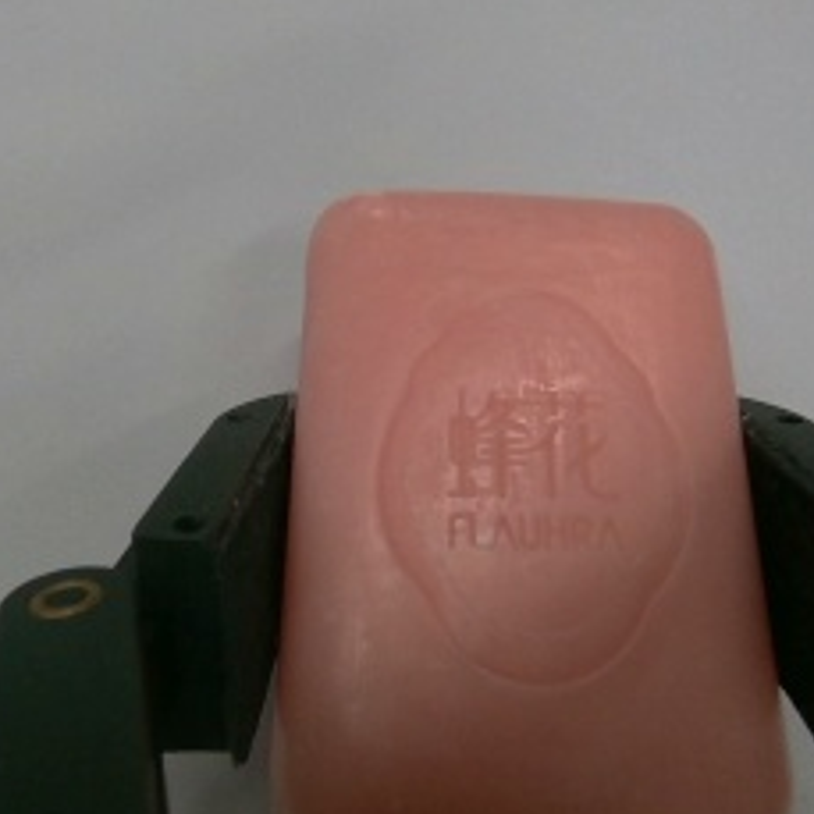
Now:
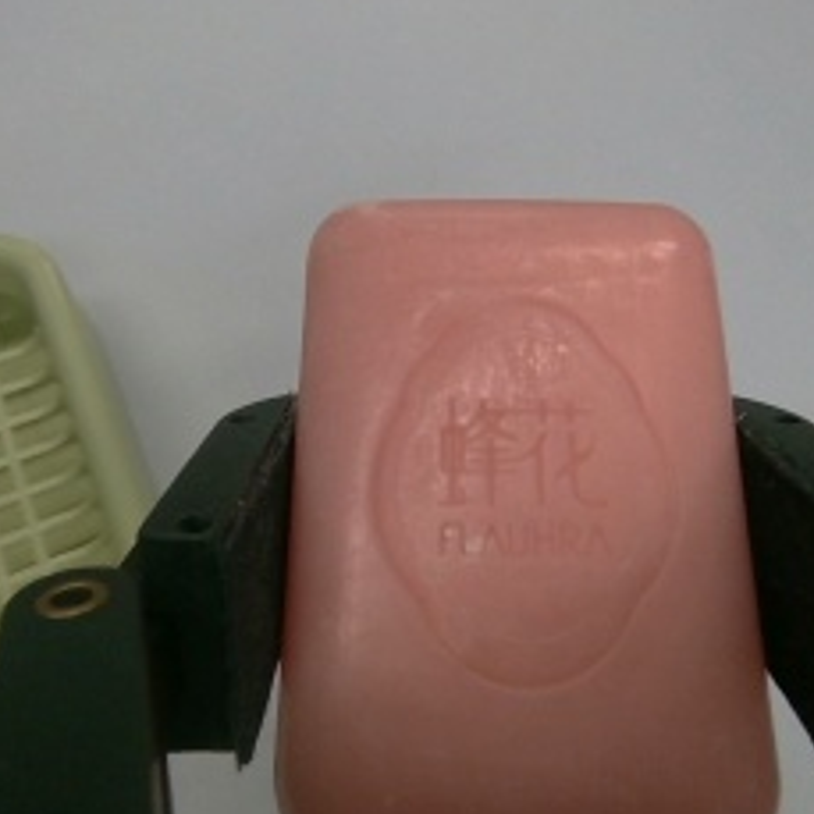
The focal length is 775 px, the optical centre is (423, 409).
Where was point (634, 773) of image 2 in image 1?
moved
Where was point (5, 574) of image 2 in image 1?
out of view
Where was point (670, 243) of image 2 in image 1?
moved
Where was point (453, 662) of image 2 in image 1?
moved
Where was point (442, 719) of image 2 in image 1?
moved
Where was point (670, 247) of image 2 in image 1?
moved
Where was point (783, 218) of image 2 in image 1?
[593, 94]
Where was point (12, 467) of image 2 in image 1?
out of view
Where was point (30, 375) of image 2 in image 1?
out of view
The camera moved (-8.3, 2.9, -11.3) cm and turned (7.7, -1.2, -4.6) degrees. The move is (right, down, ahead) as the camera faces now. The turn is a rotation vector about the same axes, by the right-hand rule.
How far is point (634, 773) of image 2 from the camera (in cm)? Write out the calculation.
Match in image 1: it moved, so can't triangulate
Depth ≈ 6.9 cm
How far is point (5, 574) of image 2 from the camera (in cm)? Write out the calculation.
Match in image 1: out of view, so can't triangulate
Depth ≈ 16.9 cm
